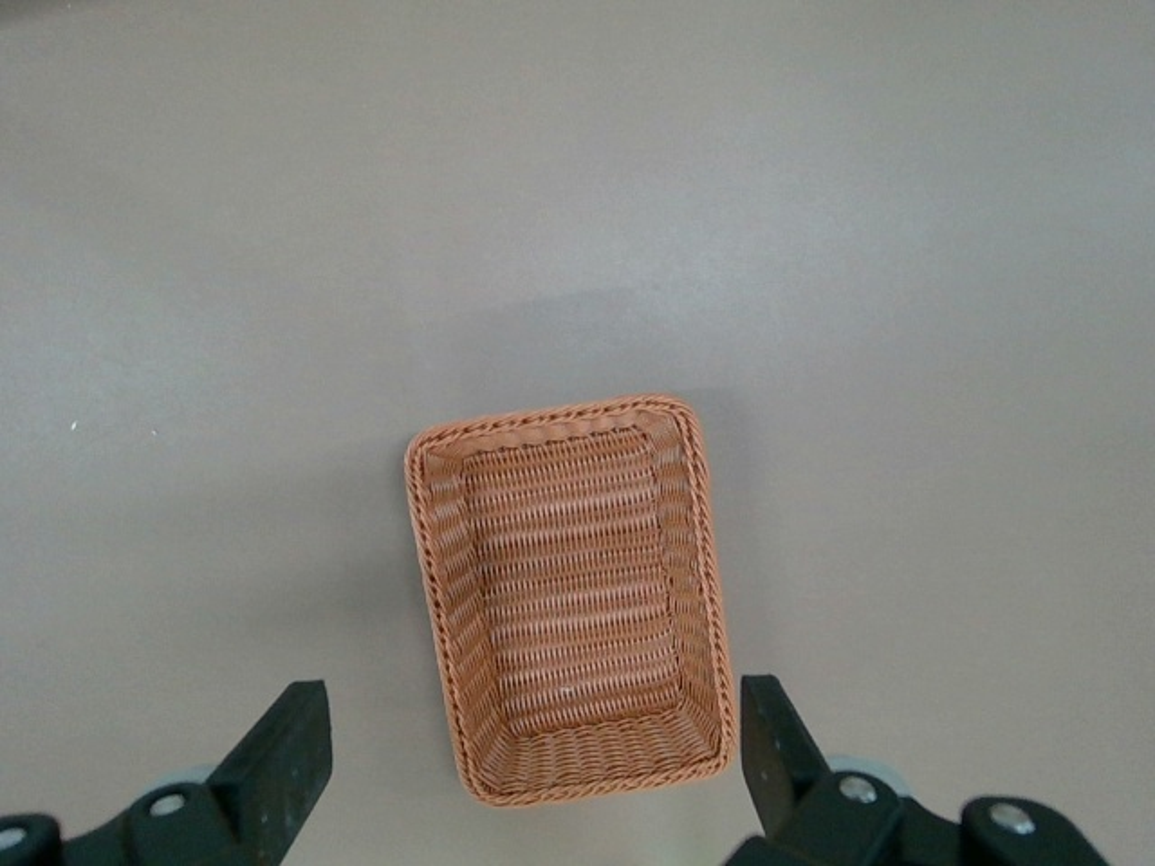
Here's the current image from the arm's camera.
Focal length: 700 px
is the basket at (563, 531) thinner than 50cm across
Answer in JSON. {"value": true}
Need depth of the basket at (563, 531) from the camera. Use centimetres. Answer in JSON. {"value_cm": 62.2}
